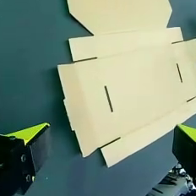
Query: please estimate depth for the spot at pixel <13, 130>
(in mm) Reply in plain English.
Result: The distance between the lens and the spot at pixel <13, 130> is 226mm.
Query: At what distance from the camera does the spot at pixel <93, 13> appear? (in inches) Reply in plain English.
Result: From the viewpoint of this photo, the spot at pixel <93, 13> is 11.2in away.
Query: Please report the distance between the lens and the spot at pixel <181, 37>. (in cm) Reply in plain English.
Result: The spot at pixel <181, 37> lies at roughly 38.7cm from the camera.
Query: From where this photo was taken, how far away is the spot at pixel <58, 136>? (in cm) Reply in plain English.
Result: The distance between the lens and the spot at pixel <58, 136> is 25.4cm.
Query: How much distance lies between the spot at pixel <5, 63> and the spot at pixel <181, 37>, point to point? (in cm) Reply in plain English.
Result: The direct distance between the spot at pixel <5, 63> and the spot at pixel <181, 37> works out to 38.7cm.
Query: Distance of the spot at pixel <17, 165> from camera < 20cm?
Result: yes
